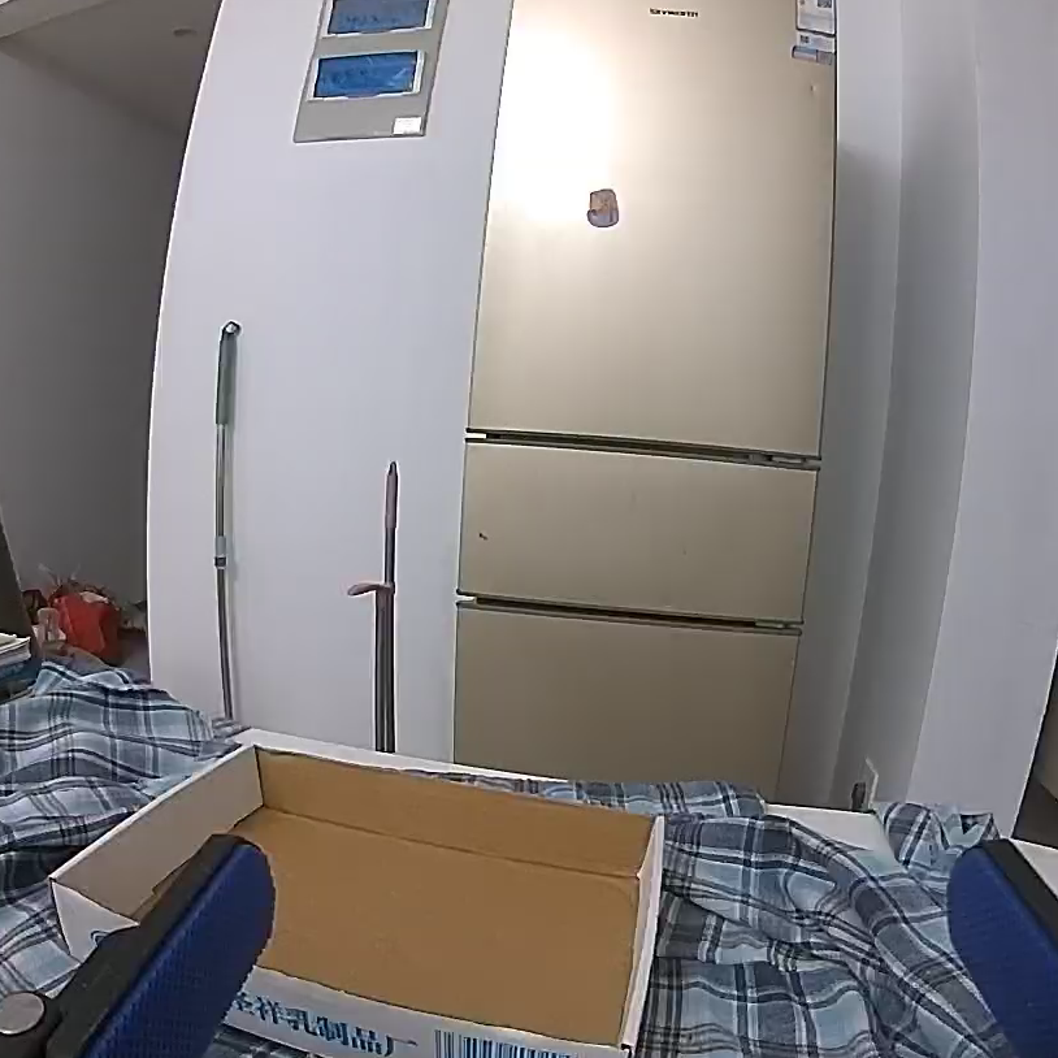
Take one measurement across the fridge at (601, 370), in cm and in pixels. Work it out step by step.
True span ~ 50.9 cm
Opposite edges: (474, 361), (823, 387)
Span in the image = sqrt((823 - 474)**2 + (387 - 361)**2) = 350 px
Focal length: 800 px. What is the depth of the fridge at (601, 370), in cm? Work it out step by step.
Depth = focal length * true span / span in the image = 800 * 50.9 / 350 = 116.3 cm
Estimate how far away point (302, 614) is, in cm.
173.7
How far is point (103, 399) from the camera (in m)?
2.918
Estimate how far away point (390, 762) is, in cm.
53.0
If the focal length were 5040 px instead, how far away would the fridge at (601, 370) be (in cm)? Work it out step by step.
Depth = focal length * true span / span in the image = 5040 * 50.9 / 350 = 733.0 cm
